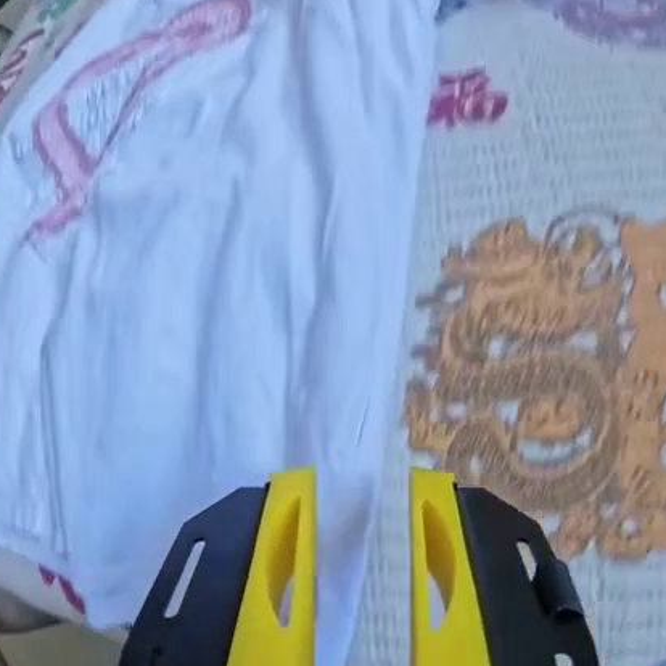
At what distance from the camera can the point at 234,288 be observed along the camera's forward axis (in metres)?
0.290

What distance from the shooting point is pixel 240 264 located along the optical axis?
0.963 ft

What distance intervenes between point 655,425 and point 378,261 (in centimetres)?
16.7

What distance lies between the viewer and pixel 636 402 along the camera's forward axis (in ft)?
0.601

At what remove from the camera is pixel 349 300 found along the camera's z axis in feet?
0.843

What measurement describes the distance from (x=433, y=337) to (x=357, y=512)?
0.325ft

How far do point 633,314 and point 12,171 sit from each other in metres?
0.629

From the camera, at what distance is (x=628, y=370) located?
0.189 meters

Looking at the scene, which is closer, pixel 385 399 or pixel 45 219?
pixel 385 399

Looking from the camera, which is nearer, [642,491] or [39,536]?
[642,491]

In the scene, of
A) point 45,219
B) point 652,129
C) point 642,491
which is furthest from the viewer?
point 45,219

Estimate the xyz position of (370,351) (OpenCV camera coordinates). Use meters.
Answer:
(0.020, 0.009, 0.243)

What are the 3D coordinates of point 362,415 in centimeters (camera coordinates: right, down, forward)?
(1.5, 4.2, 23.4)

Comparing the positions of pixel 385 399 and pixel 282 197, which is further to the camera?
pixel 282 197

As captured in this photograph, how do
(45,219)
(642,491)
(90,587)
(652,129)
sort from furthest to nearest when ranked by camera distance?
1. (45,219)
2. (90,587)
3. (652,129)
4. (642,491)

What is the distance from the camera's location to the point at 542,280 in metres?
0.220

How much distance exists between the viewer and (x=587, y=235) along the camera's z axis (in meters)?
0.218

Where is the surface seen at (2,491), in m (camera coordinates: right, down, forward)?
(-0.311, 0.120, 0.341)

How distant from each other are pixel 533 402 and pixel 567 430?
21mm

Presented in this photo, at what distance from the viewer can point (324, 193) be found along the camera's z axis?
11.23 inches

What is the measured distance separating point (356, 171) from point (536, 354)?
0.155 m

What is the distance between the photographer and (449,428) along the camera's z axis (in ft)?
0.704

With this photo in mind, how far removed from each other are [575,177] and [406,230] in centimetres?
9.9
